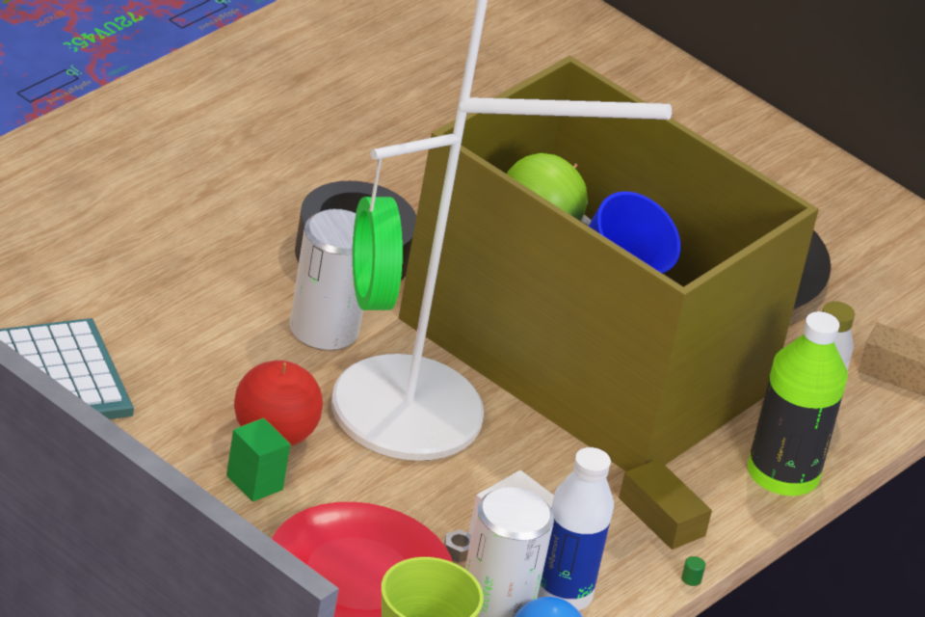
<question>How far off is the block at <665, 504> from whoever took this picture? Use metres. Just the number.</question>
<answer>3.63</answer>
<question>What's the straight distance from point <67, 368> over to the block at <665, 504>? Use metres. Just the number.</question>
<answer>0.56</answer>
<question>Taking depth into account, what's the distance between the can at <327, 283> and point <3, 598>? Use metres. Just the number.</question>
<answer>0.56</answer>
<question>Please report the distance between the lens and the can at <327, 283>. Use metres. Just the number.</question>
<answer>3.73</answer>
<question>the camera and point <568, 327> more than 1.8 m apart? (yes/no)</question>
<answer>Yes</answer>
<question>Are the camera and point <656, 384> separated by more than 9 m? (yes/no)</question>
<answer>No</answer>
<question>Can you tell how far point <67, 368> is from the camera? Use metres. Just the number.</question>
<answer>3.68</answer>
